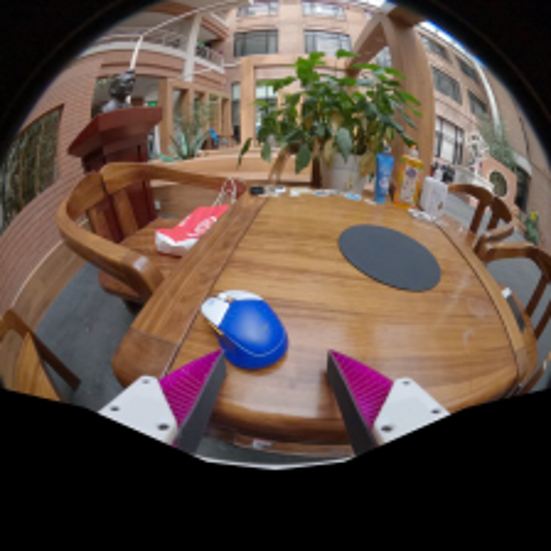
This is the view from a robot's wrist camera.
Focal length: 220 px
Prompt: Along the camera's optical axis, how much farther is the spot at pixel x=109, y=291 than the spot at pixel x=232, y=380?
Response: 0.364 meters

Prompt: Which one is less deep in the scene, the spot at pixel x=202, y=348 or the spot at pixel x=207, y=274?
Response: the spot at pixel x=202, y=348

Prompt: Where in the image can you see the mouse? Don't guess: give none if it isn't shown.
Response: x=252, y=330

